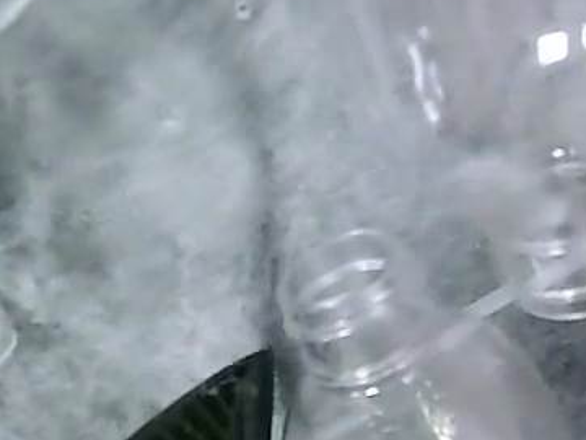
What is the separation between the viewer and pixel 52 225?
132mm

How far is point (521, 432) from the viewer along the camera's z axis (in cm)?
14.4

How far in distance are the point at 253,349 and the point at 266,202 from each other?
0.03 metres

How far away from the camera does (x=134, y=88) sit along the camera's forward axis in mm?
121

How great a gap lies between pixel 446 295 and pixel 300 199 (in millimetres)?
33

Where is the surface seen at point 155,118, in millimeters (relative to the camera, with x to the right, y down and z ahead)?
(-22, -17, 123)

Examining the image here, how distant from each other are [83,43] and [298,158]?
38 mm

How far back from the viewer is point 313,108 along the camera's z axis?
0.12 meters

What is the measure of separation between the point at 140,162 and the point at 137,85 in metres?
0.01

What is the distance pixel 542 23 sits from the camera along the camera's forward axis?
0.371 ft

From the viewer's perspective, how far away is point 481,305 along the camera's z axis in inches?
5.33

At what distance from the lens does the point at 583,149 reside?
4.75 inches

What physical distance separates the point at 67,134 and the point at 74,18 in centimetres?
1.9

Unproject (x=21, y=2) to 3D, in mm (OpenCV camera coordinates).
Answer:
(-41, -33, 116)

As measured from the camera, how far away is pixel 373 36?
0.12m

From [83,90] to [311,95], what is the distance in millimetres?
36

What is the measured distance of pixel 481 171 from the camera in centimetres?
12.4

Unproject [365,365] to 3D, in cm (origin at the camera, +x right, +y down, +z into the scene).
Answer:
(1.4, 2.8, 13.9)
